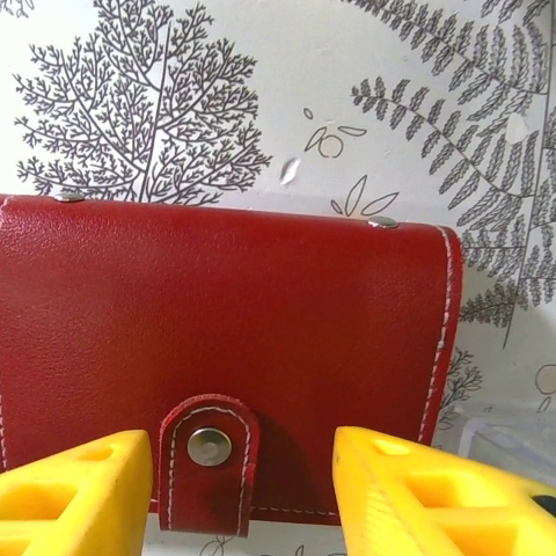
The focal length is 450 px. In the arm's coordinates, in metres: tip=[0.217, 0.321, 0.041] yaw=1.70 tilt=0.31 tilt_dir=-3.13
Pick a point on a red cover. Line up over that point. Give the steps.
Red cover: at (269, 329)
Going straight down, the gripper lands at: (241, 437)
Error right in the image ≈ 0.007 m
Error up in the image ≈ 0.024 m
Image right, in the arm's axes = (cos(yaw), sin(yaw)) = (cos(1.70), sin(1.70)) = (-0.129, 0.992)
Image up, in the arm's axes = (-sin(yaw), cos(yaw)) = (-0.992, -0.129)
Move = error right · image right + error up · image up = 0.007 · (-0.129, 0.992) + 0.024 · (-0.992, -0.129) = (-0.025, 0.004) m
Goal = tip + move = (0.217, 0.321) + (-0.025, 0.004) = (0.192, 0.325) m
Length of the move = √((-0.025)² + 0.004²) = 0.025 m
Lined up before the move (within 0.02 m)? 0.025 ≥ 0.02, so no
